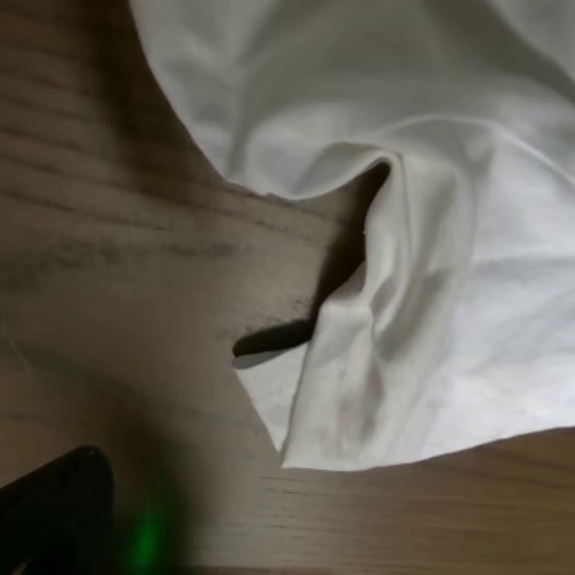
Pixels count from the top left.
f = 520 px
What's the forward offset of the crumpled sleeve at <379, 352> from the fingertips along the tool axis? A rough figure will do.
6 cm
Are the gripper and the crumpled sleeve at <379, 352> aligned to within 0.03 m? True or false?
true
